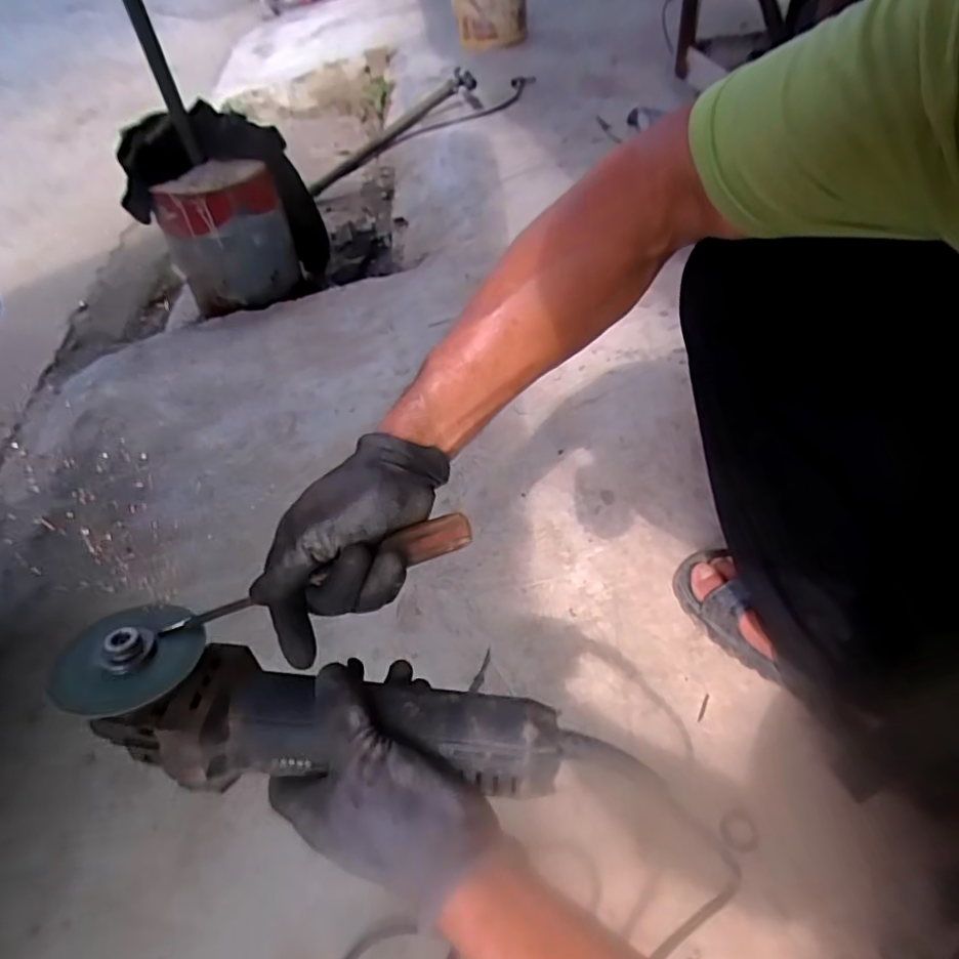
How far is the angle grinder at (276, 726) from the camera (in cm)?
34.0
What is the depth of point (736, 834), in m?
0.500
